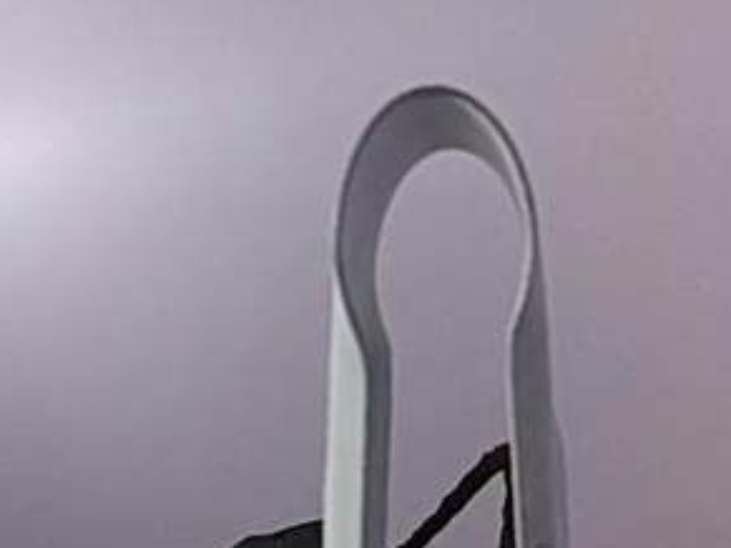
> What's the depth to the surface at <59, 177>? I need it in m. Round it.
0.61m
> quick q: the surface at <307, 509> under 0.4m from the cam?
No
